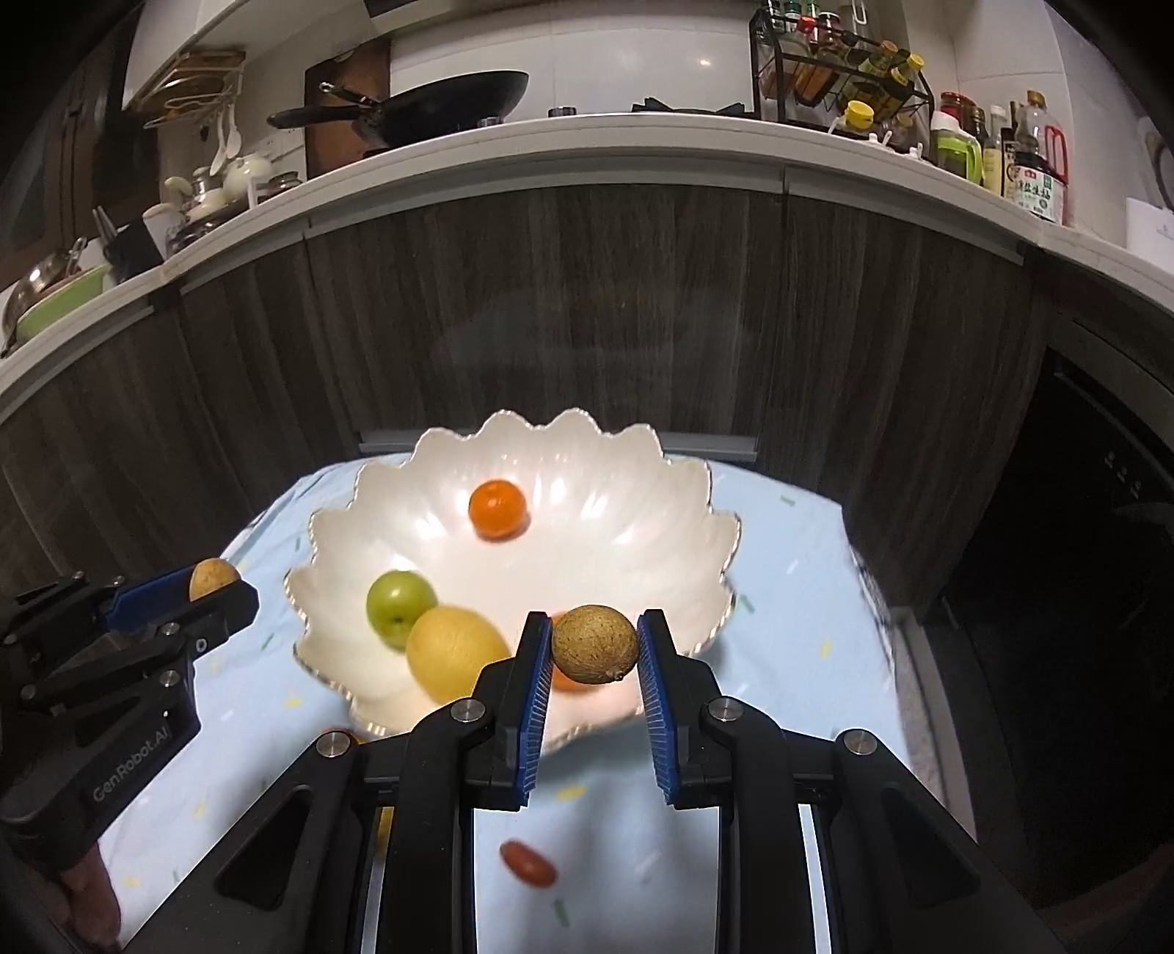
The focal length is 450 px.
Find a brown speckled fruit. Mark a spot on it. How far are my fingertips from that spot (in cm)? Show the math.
Where the fingertips would meet: pixel (597, 631), depth ≈ 12.9 cm
Brown speckled fruit: pixel (595, 642), depth ≈ 10.9 cm
Forward = object depth - fingertip depth = 10.9 - 12.9 = -2.0 cm
Right of the fingertips ≈ -0.1 cm
Down from the fingertips ≈ -0.3 cm
Total distance = sqrt(forward^2 + right^2 + down^2) = sqrt((-2.0)^2 + (-0.1)^2 + (-0.3)^2) = 2.0 cm
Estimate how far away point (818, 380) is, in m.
0.481
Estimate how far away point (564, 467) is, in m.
0.362
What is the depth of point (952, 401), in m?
0.452
